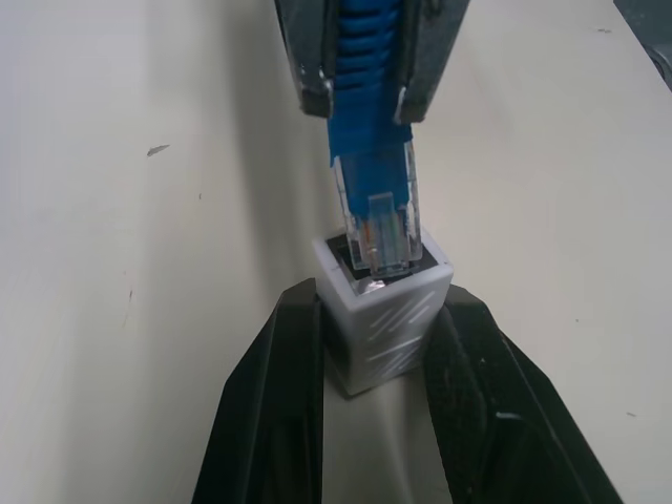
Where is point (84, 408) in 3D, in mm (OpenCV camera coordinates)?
(-56, 35, 92)

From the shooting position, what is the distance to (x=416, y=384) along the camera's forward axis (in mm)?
93

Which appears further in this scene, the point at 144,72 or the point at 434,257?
the point at 144,72

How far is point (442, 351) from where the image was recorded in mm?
77

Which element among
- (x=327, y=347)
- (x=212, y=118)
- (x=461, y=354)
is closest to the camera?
(x=461, y=354)

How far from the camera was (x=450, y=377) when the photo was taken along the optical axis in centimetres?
7.3

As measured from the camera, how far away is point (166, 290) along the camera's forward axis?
10.5cm

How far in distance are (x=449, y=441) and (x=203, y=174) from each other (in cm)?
9.4

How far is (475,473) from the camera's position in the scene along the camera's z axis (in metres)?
0.064

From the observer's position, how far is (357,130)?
6.1 cm

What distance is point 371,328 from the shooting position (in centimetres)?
7.3

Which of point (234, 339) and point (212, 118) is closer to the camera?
point (234, 339)

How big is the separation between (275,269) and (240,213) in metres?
0.020

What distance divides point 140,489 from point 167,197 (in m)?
0.073

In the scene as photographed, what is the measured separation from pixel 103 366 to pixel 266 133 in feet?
0.256

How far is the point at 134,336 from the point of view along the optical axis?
0.100 metres

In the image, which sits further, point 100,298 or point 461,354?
point 100,298

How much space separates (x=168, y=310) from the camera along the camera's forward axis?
10.3 centimetres

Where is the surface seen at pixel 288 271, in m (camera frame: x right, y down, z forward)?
(-0.012, 0.005, 0.108)

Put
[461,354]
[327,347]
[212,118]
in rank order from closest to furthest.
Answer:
[461,354], [327,347], [212,118]

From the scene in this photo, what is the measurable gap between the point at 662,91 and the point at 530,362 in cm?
12.9

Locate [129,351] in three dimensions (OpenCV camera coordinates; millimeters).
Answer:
(-49, 23, 98)
